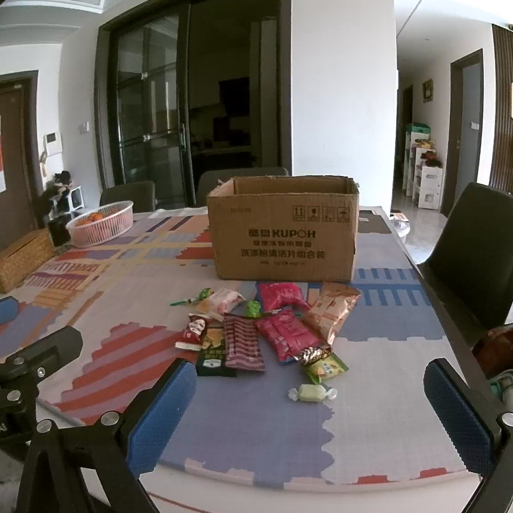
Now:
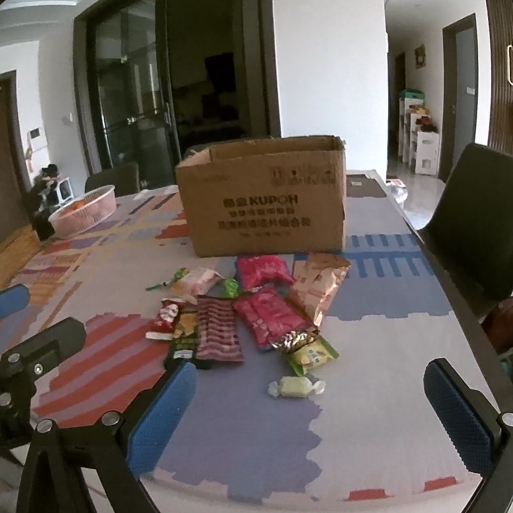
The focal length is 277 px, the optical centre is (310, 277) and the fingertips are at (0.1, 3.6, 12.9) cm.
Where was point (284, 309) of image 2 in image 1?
[302, 329]
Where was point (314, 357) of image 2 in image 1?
[328, 369]
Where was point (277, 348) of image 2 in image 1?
[297, 360]
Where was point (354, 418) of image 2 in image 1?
[361, 419]
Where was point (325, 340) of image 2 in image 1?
[337, 356]
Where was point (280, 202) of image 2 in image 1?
[300, 235]
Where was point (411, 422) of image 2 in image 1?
[410, 426]
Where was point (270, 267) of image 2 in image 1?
[288, 293]
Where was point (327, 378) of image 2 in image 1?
[337, 386]
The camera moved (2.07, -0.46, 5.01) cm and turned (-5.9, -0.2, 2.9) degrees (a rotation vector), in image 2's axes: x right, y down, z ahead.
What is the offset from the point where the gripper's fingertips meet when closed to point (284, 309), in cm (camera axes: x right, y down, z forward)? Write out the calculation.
Same point in image 1: (302, 329)
Lens distortion: small
With the camera's turn undone = (302, 329) rotated by (5.9, 0.2, -2.9) degrees = (305, 300)
Shift in x = 305 - 284 = 21 px
Pixels from centre = 305 - 310 = -5 px
Depth = (focal length × move right - pixels from centre × move ahead) / shift = (277 × 2.07 - (-5) × 5.01) / 21 = (573.39 - (-25.05)) / 21 = 598.44 / 21 = 28.5 cm
Right of the camera = (x - centre x) × depth / focal length = (284 - 310) × 28.5 / 277 = -2.7 cm
Down from the camera = (y - centre y) × depth / focal length = (309 - 277) × 28.5 / 277 = 3.3 cm
Offset = (right, down, depth) - fingertips = (-2.7, 3.3, 28.5) - (0.1, 3.6, 12.9) = (-2.8, -0.3, 15.6) cm
If I closed now, would that point be between the fingertips? no
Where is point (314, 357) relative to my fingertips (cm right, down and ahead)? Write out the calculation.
Same point in image 1: (328, 369)
Lens distortion: too large to triangulate
Depth by eye ≈ 23.9 cm
Right of the camera ≈ 0.3 cm
Down from the camera ≈ 7.1 cm
Offset = (right, down, depth) - fingertips = (0.3, 7.1, 23.9) - (0.1, 3.6, 12.9) = (0.2, 3.5, 11.0) cm
If I closed now, would that point be between the fingertips? no
